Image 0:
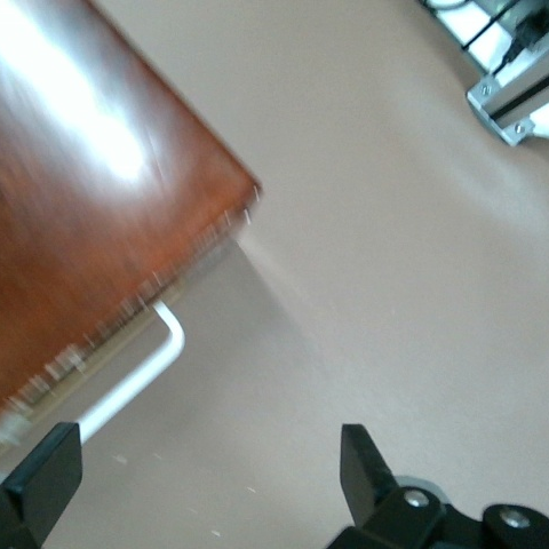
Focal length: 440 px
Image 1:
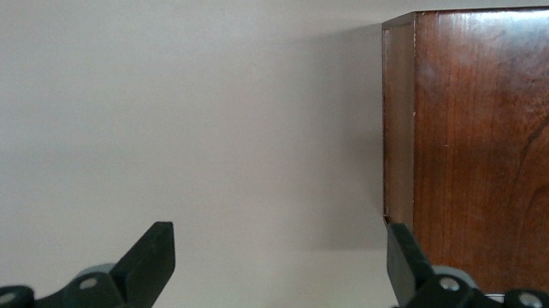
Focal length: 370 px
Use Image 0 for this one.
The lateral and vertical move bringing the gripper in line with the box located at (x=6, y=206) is 118mm to the left and 95mm up.
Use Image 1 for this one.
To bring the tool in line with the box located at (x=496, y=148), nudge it right.
